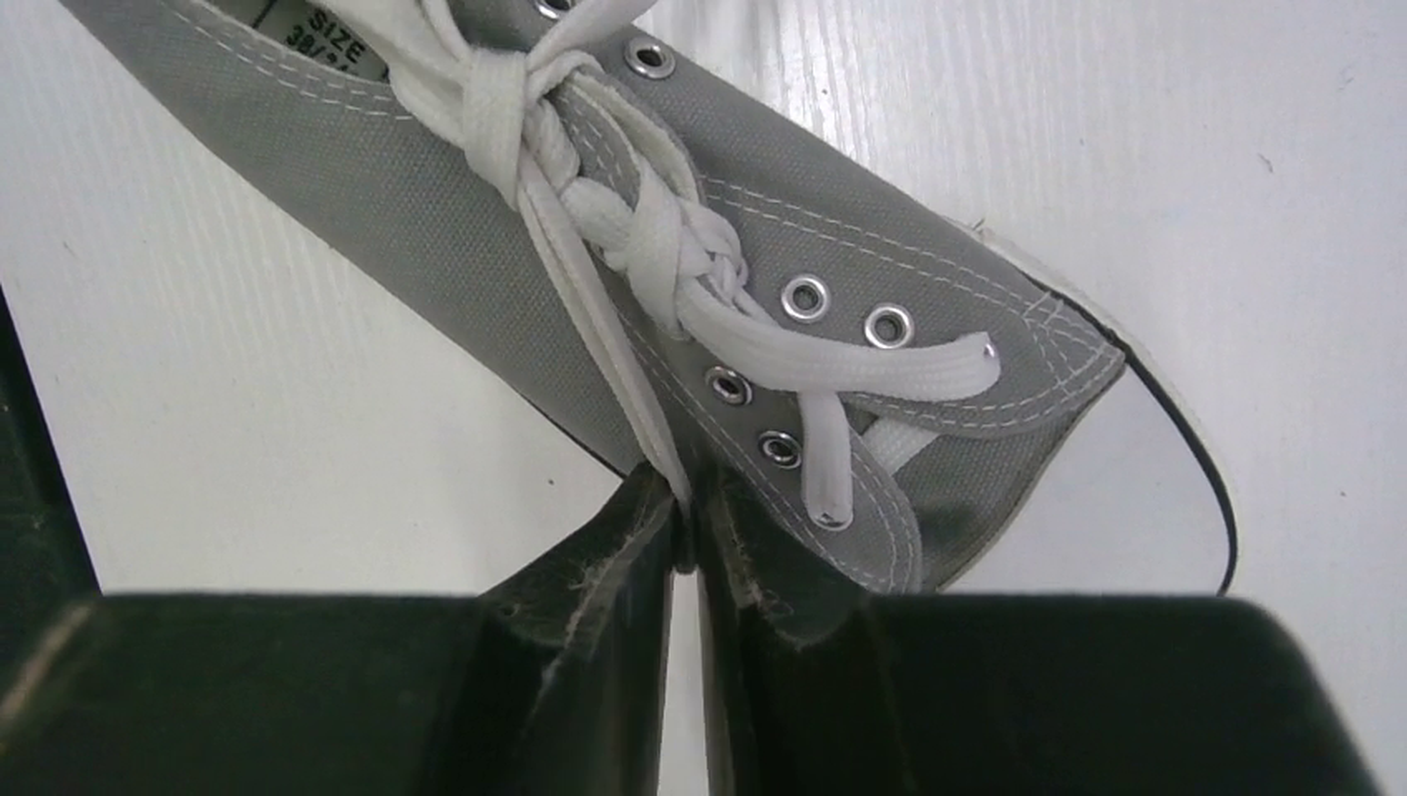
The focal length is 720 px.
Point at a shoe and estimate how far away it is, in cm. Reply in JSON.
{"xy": [745, 319], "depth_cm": 11.1}
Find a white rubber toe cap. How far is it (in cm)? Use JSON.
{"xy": [1115, 529], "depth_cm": 17.7}
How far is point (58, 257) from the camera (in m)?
0.175
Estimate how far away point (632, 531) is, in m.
0.107
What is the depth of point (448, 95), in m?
0.103
